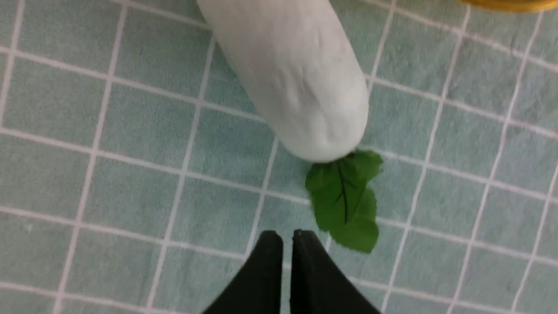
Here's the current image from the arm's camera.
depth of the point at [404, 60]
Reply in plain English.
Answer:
The point at [404, 60] has a depth from the camera of 23.9 cm.
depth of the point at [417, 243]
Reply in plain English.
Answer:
The point at [417, 243] has a depth from the camera of 25.3 cm.
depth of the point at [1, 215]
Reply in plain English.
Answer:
The point at [1, 215] has a depth from the camera of 21.0 cm.
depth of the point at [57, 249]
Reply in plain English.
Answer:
The point at [57, 249] has a depth from the camera of 21.7 cm.
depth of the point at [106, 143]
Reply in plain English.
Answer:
The point at [106, 143] has a depth from the camera of 21.5 cm.
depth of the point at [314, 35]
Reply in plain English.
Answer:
The point at [314, 35] has a depth from the camera of 17.7 cm.
